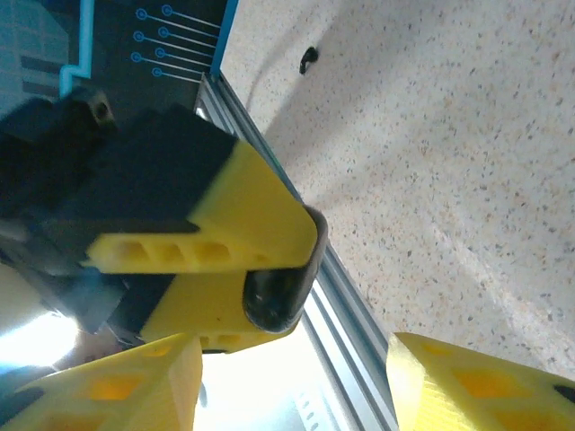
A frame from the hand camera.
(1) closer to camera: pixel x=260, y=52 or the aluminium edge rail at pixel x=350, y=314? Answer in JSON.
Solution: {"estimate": "aluminium edge rail at pixel x=350, y=314"}
